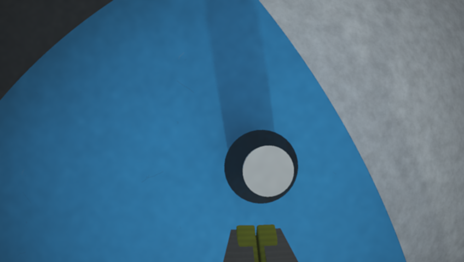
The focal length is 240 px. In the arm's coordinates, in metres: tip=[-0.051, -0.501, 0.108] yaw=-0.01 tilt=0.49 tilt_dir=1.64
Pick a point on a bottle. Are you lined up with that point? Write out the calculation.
Bottle: at (261, 166)
Where the gripper would land: (248, 201)
Error right in the image ~ 0.006 m
Error up in the image ~ 0.029 m
Image right, in the arm's axes = (cos(yaw), sin(yaw)) = (cos(-0.01), sin(-0.01)) = (1.000, -0.010)
Image up, in the arm's axes = (-sin(yaw), cos(yaw)) = (0.010, 1.000)
Move = error right * image right + error up * image up = 0.006 * (1.000, -0.010) + 0.029 * (0.010, 1.000) = (0.006, 0.029) m
Target = tip + move = (-0.051, -0.501) + (0.006, 0.029) = (-0.045, -0.472) m
Length of the move = sqrt(0.006**2 + 0.029**2) = 0.030 m
Lined up (within 0.02 m)? 0.030 >= 0.02, so no
